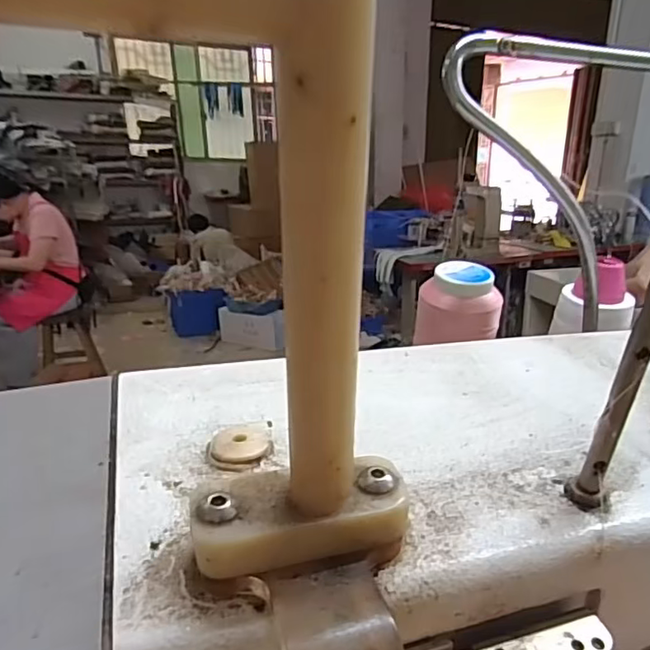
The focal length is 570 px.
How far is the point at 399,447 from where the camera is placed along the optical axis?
171mm

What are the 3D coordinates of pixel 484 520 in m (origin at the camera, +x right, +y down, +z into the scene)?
(0.043, 0.053, 0.143)

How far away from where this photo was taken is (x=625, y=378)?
5.29 inches

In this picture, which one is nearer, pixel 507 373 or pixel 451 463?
pixel 451 463

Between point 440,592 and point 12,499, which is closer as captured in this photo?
point 440,592

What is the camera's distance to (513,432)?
178 millimetres

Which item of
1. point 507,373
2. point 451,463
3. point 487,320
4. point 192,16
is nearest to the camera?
point 192,16

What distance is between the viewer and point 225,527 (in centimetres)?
11.9

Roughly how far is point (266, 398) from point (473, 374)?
0.079 meters

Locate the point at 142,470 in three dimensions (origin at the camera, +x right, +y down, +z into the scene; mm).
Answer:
(-49, 42, 161)

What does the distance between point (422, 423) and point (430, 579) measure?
6.3 centimetres

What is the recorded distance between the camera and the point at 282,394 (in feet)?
0.650

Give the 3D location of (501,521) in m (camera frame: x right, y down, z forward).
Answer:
(0.047, 0.053, 0.142)

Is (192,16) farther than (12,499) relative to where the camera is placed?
No

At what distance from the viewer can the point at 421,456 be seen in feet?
0.546

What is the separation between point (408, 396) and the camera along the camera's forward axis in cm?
19.9

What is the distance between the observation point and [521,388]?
204 millimetres

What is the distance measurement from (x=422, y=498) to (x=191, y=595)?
64 millimetres

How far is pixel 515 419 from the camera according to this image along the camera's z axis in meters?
0.185

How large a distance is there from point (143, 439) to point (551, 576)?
0.122m

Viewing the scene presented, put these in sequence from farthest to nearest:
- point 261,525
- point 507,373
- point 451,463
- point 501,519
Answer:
point 507,373, point 451,463, point 501,519, point 261,525

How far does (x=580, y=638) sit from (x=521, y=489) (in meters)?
0.042
